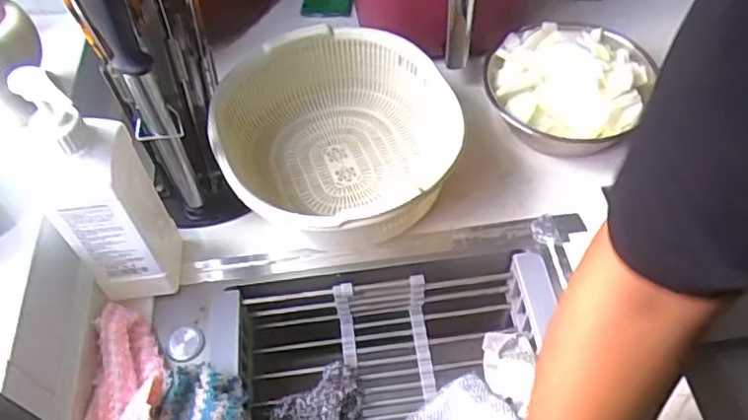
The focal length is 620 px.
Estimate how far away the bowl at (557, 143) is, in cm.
77.8
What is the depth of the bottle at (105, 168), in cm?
59.3
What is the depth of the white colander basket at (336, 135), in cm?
72.5
